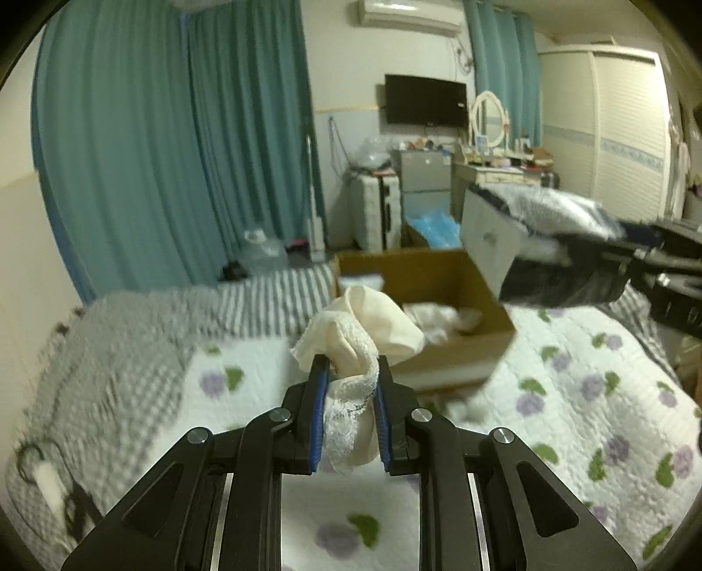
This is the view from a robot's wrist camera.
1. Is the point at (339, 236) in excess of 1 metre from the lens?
Yes
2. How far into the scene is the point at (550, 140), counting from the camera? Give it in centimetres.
174.2 centimetres
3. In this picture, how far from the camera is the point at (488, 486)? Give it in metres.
0.052 metres
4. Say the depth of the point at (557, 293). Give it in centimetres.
12.8 centimetres
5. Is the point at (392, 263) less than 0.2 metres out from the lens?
No
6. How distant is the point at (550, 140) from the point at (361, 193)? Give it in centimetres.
201.8 centimetres
